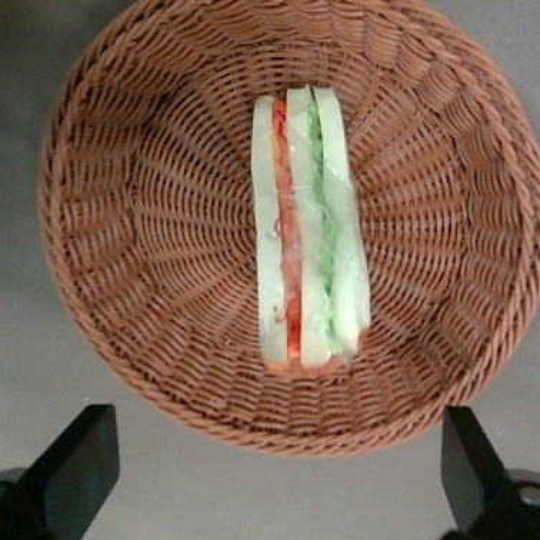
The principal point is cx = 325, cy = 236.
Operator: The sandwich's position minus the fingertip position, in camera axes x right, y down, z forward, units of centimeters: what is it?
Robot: 0.4, -5.4, 10.3
